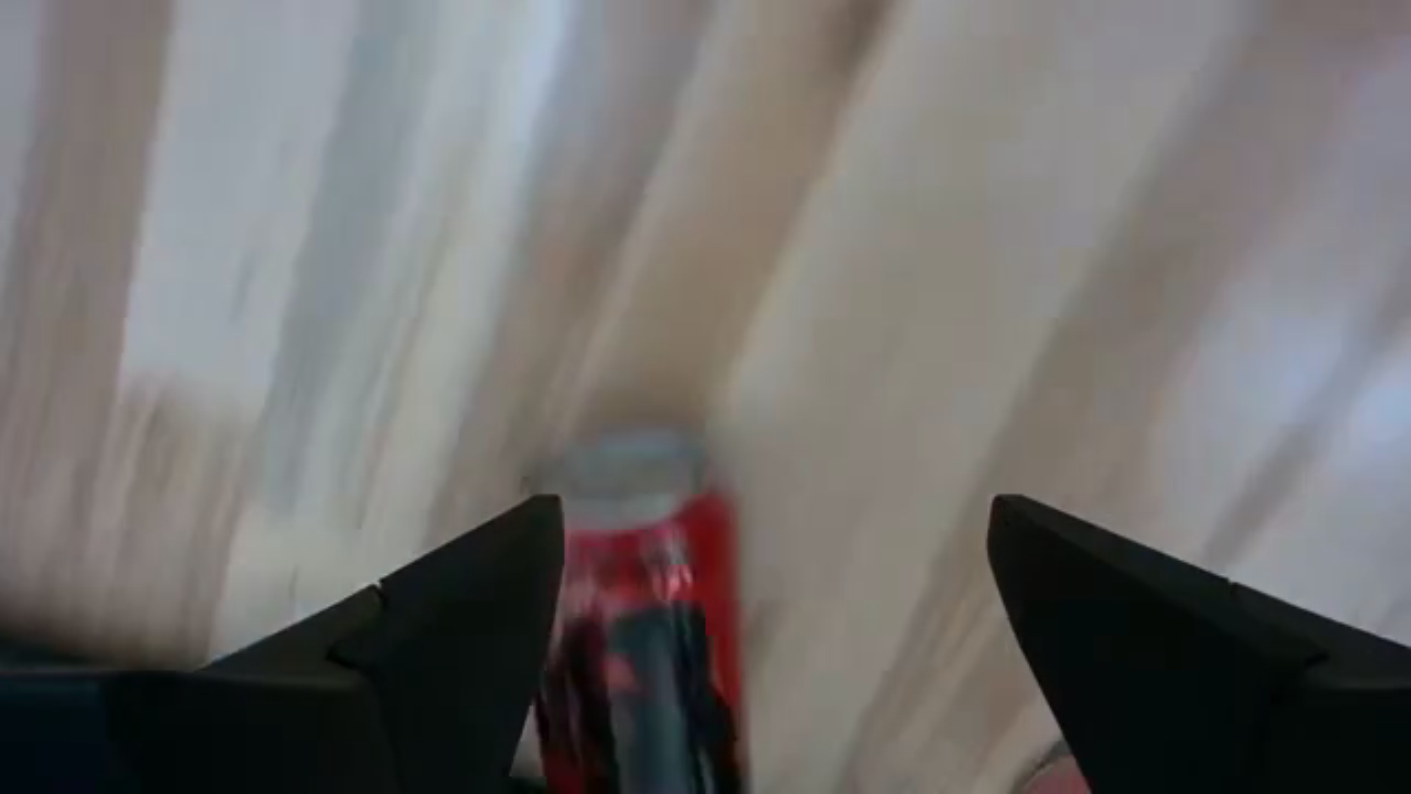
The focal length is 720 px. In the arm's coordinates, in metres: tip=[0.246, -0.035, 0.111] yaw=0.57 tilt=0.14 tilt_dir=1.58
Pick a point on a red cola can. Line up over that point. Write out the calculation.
Red cola can: pixel (640, 693)
Where the gripper would land: (718, 381)
Offset right in the picture ≈ -0.025 m
Offset up in the picture ≈ -0.086 m
Picture right, in the arm's axes = (cos(yaw), sin(yaw)) = (cos(0.57), sin(0.57)) = (0.842, 0.540)
Picture up, in the arm's axes = (-sin(yaw), cos(yaw)) = (-0.540, 0.842)
Move = offset right · picture right + offset up · picture up = -0.025 · (0.842, 0.540) + (-0.086) · (-0.540, 0.842) = (0.025, -0.086) m
New position = tip + move = (0.246, -0.035) + (0.025, -0.086) = (0.271, -0.121) m
Length of the move = √(0.025² + (-0.086)²) = 0.090 m
Lined up already (within 0.02 m)? 0.090 ≥ 0.02, so no
